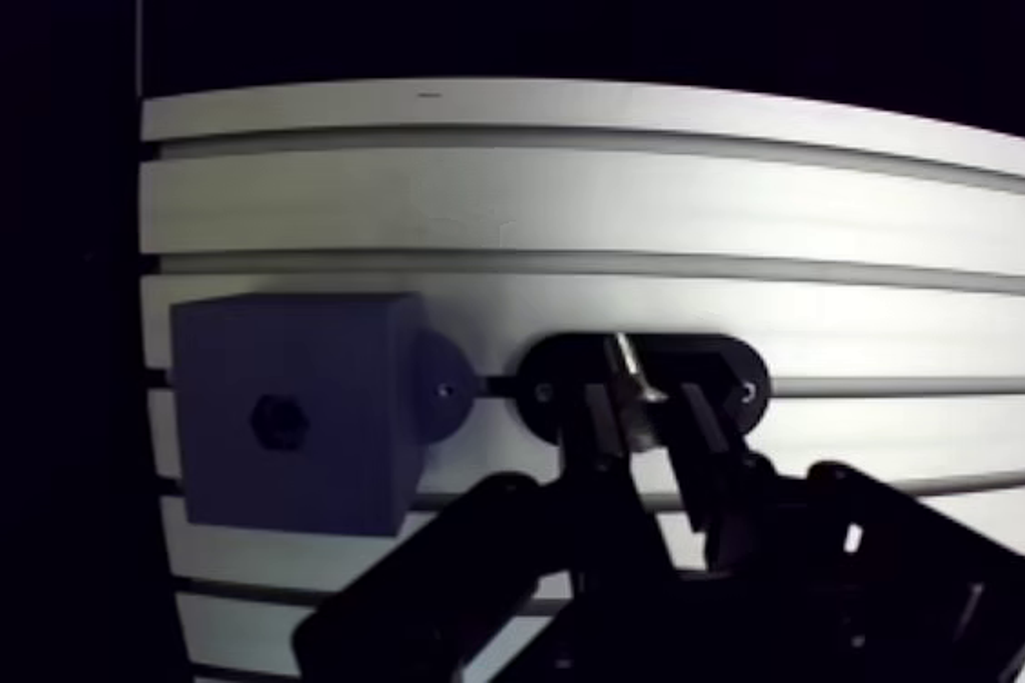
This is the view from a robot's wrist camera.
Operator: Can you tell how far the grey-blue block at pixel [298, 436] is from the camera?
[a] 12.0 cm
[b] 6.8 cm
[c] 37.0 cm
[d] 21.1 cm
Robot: d
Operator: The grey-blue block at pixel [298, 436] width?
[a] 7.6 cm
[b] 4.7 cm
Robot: a
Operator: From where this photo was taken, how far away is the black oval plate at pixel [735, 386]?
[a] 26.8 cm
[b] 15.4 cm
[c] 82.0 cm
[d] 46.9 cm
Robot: a
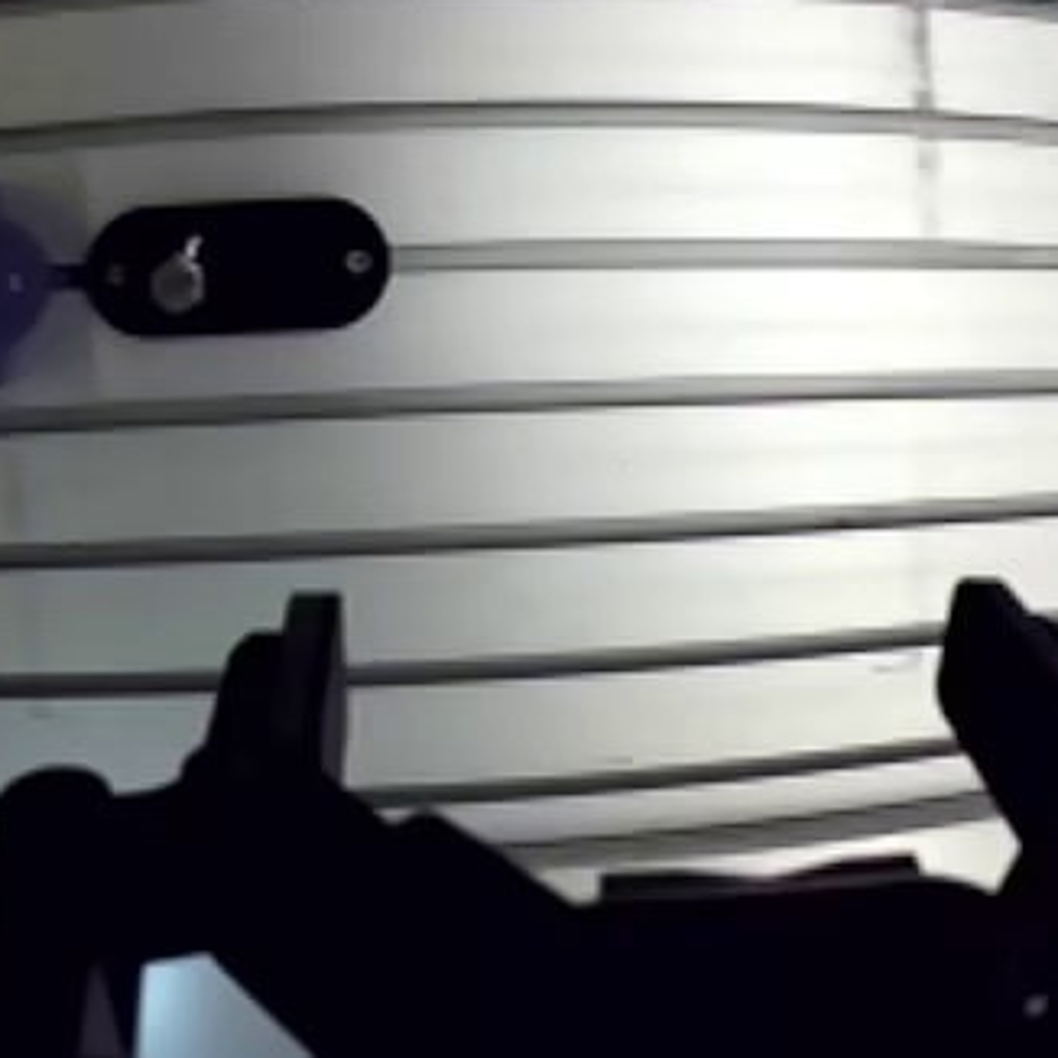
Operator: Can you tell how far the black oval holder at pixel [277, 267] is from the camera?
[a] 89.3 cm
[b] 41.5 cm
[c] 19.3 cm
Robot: b
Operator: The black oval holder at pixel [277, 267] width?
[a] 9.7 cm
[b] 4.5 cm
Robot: b
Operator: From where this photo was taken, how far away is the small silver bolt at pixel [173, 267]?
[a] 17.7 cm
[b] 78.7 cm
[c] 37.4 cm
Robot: c
